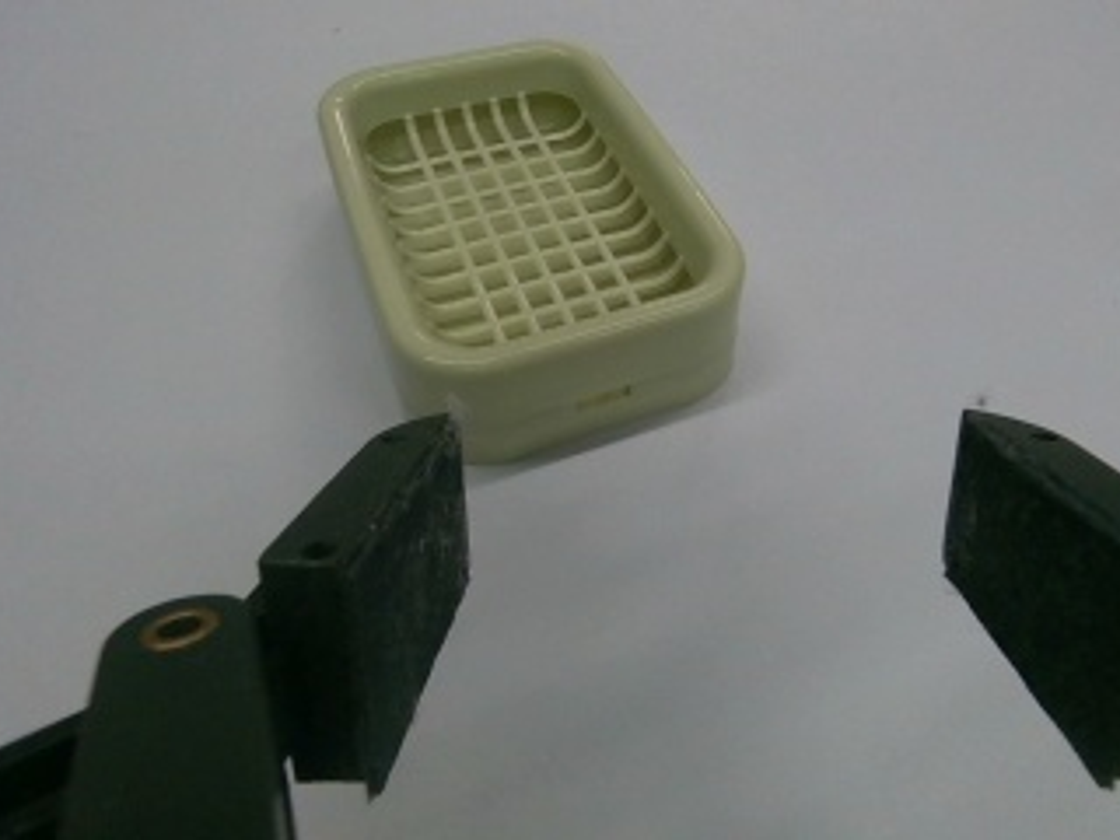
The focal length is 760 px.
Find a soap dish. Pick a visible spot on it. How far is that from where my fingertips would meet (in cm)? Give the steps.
Where the fingertips would meet: pixel (695, 470), depth ≈ 11.4 cm
Soap dish: pixel (533, 236), depth ≈ 20.5 cm
Ahead = object depth − fingertip depth = 20.5 − 11.4 = 9.1 cm
Right of the fingertips ≈ -3.6 cm
Down from the fingertips ≈ -5.7 cm
Total distance = √(ahead² + right² + down²) = √(9.1² + (-3.6)² + (-5.7)²) = 11.3 cm
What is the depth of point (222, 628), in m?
0.065
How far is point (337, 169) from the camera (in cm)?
19.4
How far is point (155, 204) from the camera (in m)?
0.231
